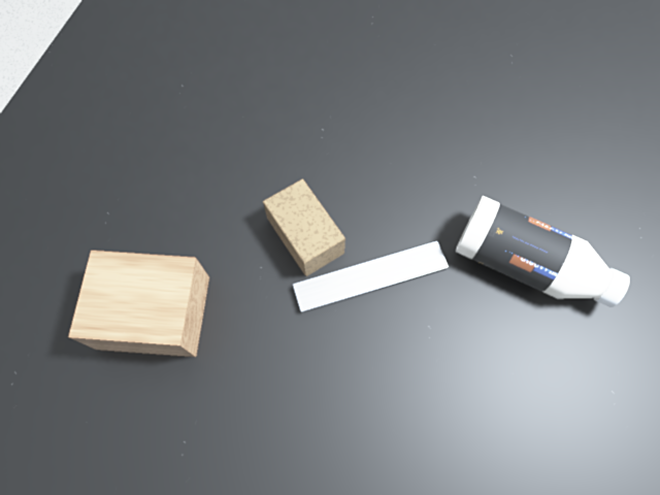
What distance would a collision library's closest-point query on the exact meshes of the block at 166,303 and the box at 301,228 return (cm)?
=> 7 centimetres.
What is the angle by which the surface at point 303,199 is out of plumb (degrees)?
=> 90°.
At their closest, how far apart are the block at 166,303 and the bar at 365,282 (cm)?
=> 8 centimetres.
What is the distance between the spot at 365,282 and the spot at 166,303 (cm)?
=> 17 centimetres.
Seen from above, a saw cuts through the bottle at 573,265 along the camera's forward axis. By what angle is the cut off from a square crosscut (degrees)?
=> 27°.
